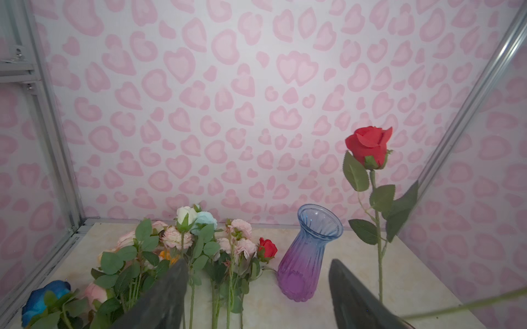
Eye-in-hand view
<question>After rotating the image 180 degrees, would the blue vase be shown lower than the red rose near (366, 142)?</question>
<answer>no</answer>
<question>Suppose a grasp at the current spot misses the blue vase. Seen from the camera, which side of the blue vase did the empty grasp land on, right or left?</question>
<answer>left</answer>
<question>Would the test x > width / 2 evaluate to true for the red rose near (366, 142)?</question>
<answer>yes</answer>
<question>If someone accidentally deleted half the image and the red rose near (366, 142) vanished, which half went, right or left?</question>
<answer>right</answer>
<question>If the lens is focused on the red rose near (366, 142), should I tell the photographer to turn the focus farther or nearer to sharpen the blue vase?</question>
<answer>farther</answer>
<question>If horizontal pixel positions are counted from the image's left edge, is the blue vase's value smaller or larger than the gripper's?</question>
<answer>larger</answer>
